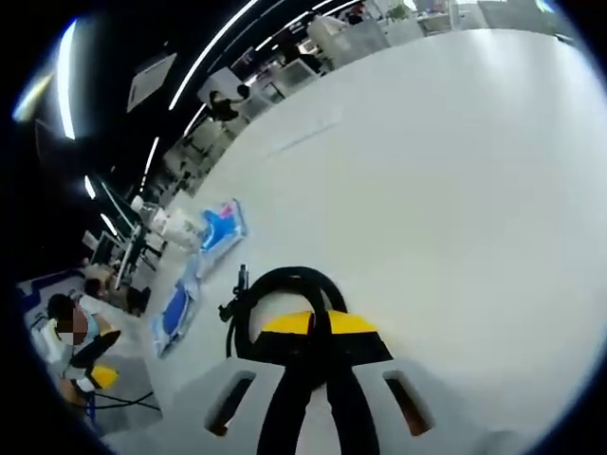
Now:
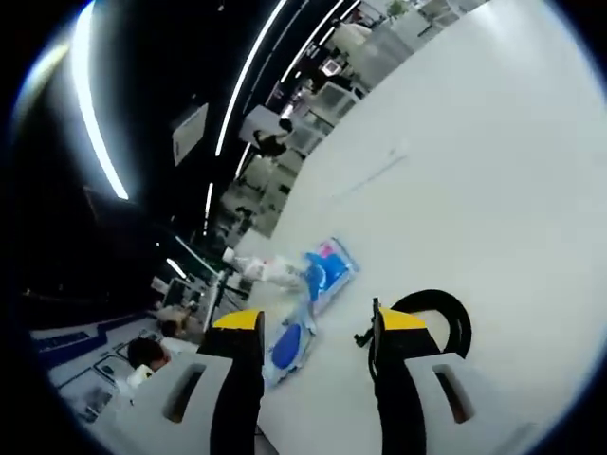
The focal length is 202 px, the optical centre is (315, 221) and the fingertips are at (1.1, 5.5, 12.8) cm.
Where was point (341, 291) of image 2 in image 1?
[226, 255]
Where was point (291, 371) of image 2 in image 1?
[174, 338]
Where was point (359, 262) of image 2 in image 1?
[250, 225]
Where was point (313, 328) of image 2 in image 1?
[192, 292]
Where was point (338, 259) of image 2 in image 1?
[232, 220]
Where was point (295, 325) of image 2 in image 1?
[182, 287]
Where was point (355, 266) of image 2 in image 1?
[244, 230]
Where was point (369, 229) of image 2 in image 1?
[270, 193]
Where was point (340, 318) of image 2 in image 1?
[218, 285]
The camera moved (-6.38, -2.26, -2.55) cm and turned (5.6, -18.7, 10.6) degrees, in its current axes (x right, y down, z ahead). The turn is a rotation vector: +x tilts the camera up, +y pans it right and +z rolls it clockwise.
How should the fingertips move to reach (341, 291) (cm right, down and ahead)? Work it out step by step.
Same point in image 1: (226, 255)
Lens distortion: too large to triangulate
Depth by eye ≈ 30.3 cm
Right of the camera ≈ 4.2 cm
Down from the camera ≈ 11.1 cm
From the fingertips = (right, down, depth) − fingertips = (4.2, 11.1, 30.3) − (1.1, 5.5, 12.8) = (3.1, 5.6, 17.5) cm
Between the fingers? no
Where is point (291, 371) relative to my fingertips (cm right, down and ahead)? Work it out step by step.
Same point in image 1: (174, 338)
Lens distortion: too large to triangulate
Depth by eye ≈ 27.7 cm
Right of the camera ≈ -4.1 cm
Down from the camera ≈ 26.2 cm
From the fingertips = (right, down, depth) − fingertips = (-4.1, 26.2, 27.7) − (1.1, 5.5, 12.8) = (-5.2, 20.7, 14.9) cm
Between the fingers? no
